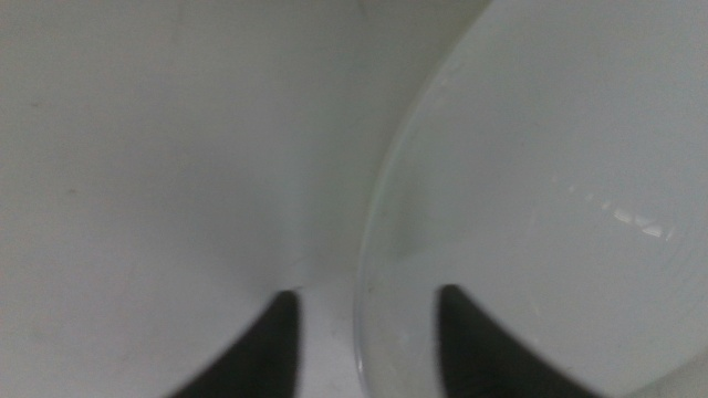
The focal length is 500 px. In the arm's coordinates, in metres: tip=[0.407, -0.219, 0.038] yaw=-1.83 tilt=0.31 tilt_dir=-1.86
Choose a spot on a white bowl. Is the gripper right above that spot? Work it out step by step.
White bowl: pixel (553, 199)
Going straight down, the gripper lands at: (354, 288)
Gap right in the picture ~ 0.057 m
Gap up in the picture ~ 0.017 m
Picture right, in the arm's axes = (cos(yaw), sin(yaw)) = (cos(-1.83), sin(-1.83)) = (-0.256, -0.967)
Picture up, in the arm's axes = (-sin(yaw), cos(yaw)) = (0.967, -0.256)
Move = gap right * picture right + gap up * picture up = 0.057 * (-0.256, -0.967) + 0.017 * (0.967, -0.256) = (0.002, -0.059) m
New position = tip + move = (0.407, -0.219) + (0.002, -0.059) = (0.409, -0.278) m
Length of the move = sqrt(0.002**2 + (-0.059)**2) = 0.059 m
Lined up (within 0.02 m)? 0.059 >= 0.02, so no
